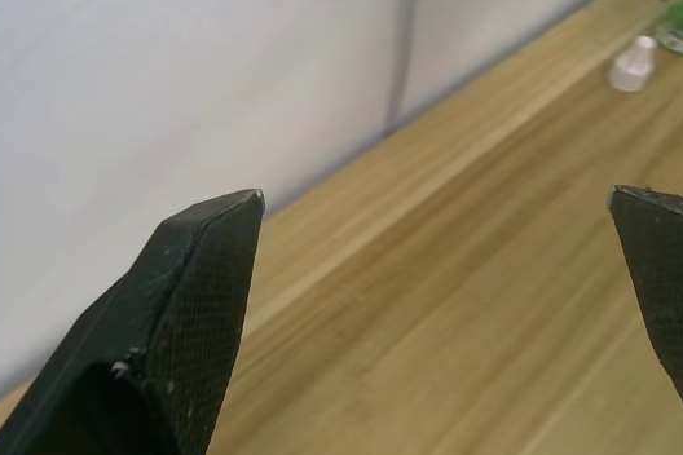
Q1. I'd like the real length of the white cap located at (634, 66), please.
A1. 4.3 centimetres

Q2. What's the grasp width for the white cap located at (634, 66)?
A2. 2.7 centimetres

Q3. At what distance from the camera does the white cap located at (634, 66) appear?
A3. 38.7 centimetres

